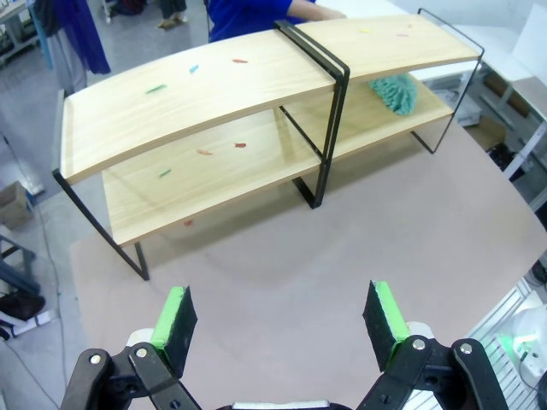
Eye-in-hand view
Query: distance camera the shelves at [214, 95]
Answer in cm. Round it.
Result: 40
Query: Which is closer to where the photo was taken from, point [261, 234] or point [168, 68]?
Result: point [168, 68]
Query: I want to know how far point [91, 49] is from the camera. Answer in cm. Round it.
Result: 183
